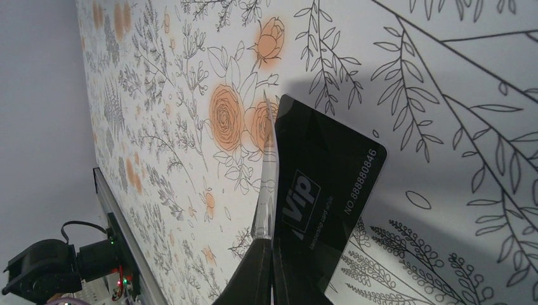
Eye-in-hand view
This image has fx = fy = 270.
Question: Left or right of the claw is the black card at (323, 184)?
Answer: right

Question: how about the black card at (323, 184), up or down from the gripper axis in the gripper cam?
Answer: up

